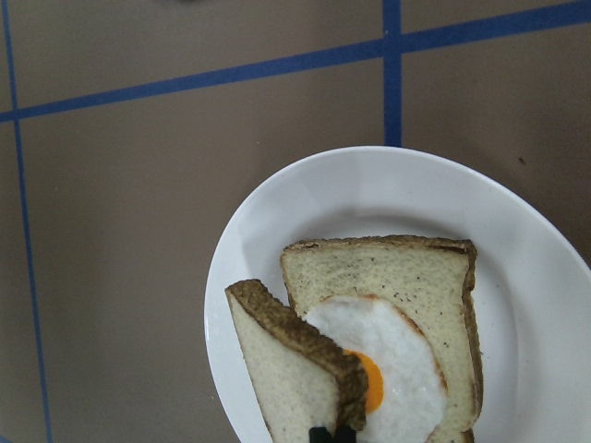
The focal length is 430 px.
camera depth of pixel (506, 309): 20.9 centimeters
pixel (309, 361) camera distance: 14.5 centimeters
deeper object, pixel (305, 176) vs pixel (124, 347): pixel (124, 347)
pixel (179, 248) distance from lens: 33.8 centimeters
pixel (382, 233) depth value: 23.5 centimeters
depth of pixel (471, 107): 21.7 centimeters
